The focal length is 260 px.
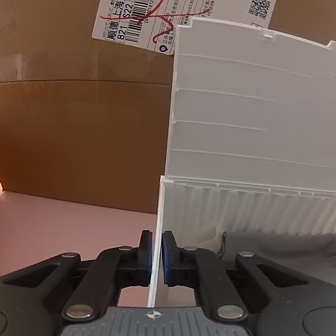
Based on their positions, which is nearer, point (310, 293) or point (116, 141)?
point (310, 293)

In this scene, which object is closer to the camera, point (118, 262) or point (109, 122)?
point (118, 262)

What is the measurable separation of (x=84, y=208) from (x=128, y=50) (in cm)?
17.6

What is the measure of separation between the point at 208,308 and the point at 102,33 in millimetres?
194

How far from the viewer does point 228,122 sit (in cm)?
14.2

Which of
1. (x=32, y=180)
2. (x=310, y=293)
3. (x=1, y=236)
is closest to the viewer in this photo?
(x=310, y=293)

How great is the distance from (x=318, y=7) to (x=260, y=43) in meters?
0.10

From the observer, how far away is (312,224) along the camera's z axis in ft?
0.60

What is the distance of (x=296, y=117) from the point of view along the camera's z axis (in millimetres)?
136

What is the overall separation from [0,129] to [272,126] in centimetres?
25.2

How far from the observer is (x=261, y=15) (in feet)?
0.53

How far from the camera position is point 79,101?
0.681 feet

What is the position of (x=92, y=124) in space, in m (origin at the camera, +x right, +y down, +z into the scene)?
(-0.066, -0.039, 0.219)

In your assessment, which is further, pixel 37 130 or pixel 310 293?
pixel 37 130

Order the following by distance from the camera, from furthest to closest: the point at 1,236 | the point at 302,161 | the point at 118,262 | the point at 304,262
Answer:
the point at 1,236, the point at 304,262, the point at 302,161, the point at 118,262

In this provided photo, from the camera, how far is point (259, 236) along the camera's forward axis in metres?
0.19

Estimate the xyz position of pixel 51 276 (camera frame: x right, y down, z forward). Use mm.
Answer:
(-38, 35, 73)

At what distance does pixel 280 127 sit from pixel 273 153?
1.8 centimetres

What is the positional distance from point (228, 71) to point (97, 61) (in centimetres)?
11.4

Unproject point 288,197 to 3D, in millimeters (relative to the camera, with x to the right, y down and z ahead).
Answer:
(86, 20, 169)

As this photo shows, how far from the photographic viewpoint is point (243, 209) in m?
0.17

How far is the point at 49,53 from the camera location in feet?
0.61

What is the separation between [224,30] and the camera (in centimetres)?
11.5
